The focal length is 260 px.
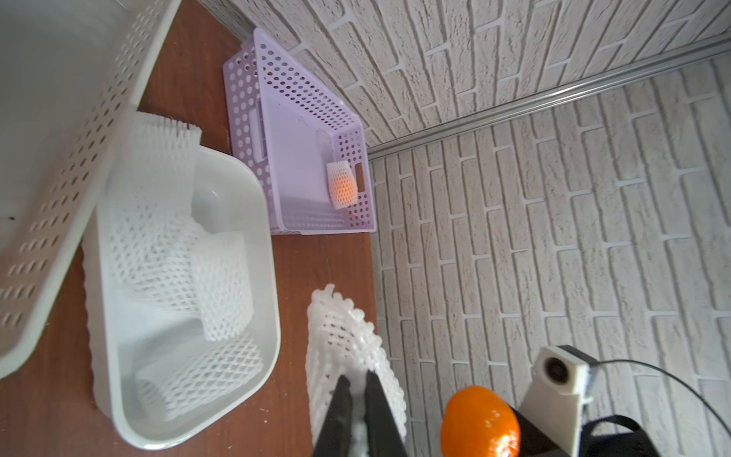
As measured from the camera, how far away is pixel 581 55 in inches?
21.07

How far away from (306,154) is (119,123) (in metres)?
0.367

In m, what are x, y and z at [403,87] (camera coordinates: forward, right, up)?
(0.585, 0.099, 0.318)

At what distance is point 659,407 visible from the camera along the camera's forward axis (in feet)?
1.713

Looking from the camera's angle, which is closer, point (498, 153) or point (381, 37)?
point (381, 37)

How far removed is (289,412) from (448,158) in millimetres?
691

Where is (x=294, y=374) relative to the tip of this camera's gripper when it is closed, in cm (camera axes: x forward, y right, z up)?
(32.9, -10.8, -16.3)

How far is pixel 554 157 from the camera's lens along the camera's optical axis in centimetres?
63.6

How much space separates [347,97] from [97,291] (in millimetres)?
561

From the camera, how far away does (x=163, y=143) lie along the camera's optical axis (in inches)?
8.15

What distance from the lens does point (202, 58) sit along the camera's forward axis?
34.4cm

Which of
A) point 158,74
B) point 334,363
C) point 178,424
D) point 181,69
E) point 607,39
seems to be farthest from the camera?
point 607,39

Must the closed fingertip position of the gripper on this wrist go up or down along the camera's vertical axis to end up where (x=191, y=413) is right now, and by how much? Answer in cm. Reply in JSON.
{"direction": "down", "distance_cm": 9.5}

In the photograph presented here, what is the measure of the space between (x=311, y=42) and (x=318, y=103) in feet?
0.310

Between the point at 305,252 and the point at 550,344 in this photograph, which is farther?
the point at 550,344

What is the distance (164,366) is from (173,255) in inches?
3.79

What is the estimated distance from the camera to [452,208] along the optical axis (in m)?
0.733

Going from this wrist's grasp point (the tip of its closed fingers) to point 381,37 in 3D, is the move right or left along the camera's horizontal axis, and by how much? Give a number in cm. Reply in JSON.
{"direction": "right", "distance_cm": 3.9}

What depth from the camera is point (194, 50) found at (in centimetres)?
33.3

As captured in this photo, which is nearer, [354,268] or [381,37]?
[381,37]

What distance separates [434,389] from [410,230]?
423 mm

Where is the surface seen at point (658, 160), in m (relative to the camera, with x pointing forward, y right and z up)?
(0.555, 0.645, 0.153)

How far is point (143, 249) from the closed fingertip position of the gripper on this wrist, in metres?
0.212

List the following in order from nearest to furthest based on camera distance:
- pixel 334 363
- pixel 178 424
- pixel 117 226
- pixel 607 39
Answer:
pixel 334 363 < pixel 117 226 < pixel 178 424 < pixel 607 39

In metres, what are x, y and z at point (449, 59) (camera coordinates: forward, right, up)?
(0.521, 0.182, 0.336)

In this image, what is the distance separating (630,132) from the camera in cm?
57.9

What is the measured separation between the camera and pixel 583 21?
1.514ft
